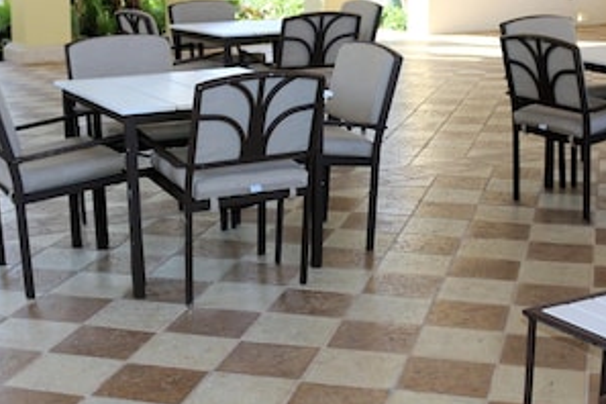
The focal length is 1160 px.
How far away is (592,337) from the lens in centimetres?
262

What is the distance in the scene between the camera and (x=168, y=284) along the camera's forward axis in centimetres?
453

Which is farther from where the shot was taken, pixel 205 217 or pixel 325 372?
pixel 205 217

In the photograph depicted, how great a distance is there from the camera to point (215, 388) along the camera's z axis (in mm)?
3564

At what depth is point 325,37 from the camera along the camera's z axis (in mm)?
6908

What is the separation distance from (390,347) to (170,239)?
160cm

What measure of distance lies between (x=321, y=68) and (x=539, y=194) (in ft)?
5.63

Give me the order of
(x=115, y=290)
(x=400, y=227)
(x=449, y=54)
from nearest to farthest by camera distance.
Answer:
(x=115, y=290) → (x=400, y=227) → (x=449, y=54)

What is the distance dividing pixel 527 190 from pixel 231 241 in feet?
5.53

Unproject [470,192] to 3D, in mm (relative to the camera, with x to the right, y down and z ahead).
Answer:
(850, -46, 5888)

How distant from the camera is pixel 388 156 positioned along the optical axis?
6.81 m

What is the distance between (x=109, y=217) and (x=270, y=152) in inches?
59.4

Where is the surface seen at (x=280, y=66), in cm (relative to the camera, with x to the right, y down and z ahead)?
(-13, -80, 681)

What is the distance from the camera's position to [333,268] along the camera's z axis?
4.70 meters

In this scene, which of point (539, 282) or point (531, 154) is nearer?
point (539, 282)

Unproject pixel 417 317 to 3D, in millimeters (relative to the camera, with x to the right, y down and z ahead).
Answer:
(405, 407, 4139)

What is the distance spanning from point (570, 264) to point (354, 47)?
4.37 ft

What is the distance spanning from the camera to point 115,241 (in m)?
5.13

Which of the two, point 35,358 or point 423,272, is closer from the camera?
point 35,358

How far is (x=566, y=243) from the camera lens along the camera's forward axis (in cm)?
498

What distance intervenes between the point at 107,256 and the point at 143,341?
103 cm

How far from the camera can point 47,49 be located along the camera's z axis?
37.2 feet

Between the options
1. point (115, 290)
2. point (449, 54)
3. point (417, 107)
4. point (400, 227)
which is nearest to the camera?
point (115, 290)
